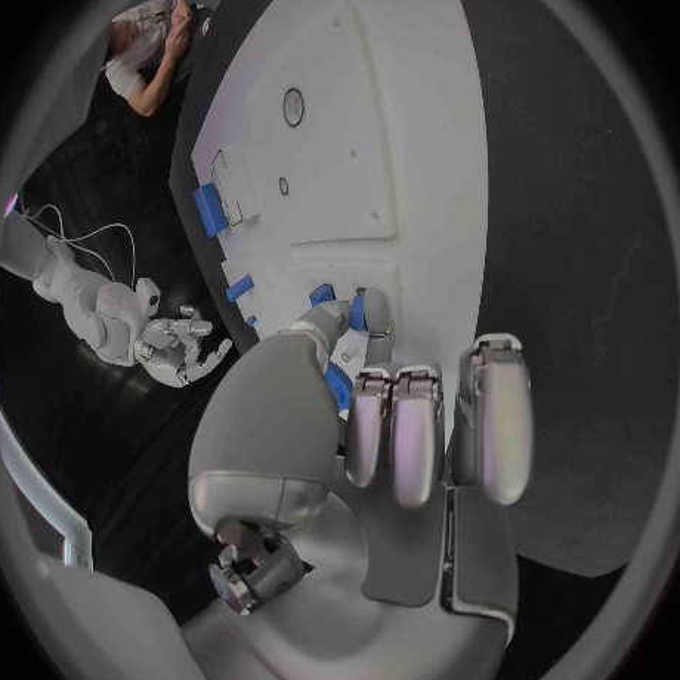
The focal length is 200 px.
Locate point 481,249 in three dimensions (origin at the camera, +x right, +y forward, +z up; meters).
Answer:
(0.071, 0.084, 0.037)

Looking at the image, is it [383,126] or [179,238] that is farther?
[179,238]

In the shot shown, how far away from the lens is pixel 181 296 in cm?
89.7

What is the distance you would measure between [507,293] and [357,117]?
0.11 m

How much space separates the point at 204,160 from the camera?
21.5cm

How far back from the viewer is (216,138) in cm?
17.3

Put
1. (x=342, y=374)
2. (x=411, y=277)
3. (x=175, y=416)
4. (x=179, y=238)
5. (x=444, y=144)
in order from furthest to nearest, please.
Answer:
(x=175, y=416)
(x=179, y=238)
(x=342, y=374)
(x=411, y=277)
(x=444, y=144)

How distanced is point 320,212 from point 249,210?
10.2cm

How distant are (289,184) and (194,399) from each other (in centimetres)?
159.1

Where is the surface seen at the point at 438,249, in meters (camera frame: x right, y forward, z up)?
(0.054, 0.099, 0.040)

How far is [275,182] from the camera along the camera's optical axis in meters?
0.14

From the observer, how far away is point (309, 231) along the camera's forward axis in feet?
0.48

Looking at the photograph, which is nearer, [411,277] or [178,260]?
[411,277]

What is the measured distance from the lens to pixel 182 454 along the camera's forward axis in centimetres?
108.5

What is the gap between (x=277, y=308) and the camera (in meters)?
0.27

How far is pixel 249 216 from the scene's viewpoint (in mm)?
184

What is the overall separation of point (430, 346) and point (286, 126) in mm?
162

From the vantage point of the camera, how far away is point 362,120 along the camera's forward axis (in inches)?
3.21

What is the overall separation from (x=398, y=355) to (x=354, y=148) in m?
0.12

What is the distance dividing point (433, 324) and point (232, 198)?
0.701 ft

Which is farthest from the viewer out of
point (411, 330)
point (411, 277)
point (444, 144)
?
point (411, 330)

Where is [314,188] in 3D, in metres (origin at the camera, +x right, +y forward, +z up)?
(-0.018, 0.123, 0.083)

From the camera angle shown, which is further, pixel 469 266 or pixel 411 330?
pixel 411 330
